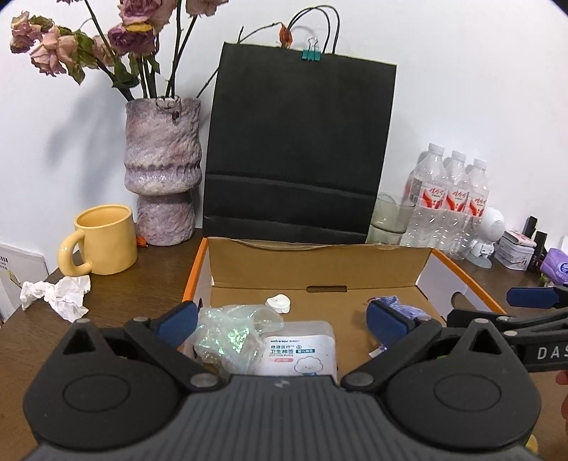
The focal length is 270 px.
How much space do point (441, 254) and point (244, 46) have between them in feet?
1.350

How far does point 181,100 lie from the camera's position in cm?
32.3

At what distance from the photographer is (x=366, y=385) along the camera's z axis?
57mm

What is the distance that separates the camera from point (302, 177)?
369mm

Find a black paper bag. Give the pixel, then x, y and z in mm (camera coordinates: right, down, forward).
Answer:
(302, 149), at (27, -122, 354)

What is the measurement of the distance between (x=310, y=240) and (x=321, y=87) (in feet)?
0.744

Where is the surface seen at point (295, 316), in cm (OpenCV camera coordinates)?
(1.6, 9.3, 30.1)

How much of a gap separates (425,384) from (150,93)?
1.354 feet

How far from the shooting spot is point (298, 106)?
0.332 m

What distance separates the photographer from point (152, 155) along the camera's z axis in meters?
0.335

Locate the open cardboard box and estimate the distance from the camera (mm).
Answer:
[320,262], 338 mm

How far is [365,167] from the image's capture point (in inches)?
13.97

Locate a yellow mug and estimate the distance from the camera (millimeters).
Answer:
(105, 245), 302 millimeters

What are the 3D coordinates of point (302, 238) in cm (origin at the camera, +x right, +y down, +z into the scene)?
(3.0, 0.1, 40.2)

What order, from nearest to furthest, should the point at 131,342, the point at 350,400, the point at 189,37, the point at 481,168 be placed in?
the point at 350,400
the point at 131,342
the point at 189,37
the point at 481,168

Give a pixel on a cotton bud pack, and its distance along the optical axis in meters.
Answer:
[302, 349], 0.195 meters

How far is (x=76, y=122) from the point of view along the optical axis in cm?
41.4

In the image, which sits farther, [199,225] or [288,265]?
[199,225]

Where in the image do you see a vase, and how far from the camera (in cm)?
(163,170), 35.3 cm

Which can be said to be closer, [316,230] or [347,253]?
[347,253]

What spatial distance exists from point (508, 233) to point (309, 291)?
0.568 m

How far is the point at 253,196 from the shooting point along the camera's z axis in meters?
0.380

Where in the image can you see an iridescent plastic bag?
[227,337]
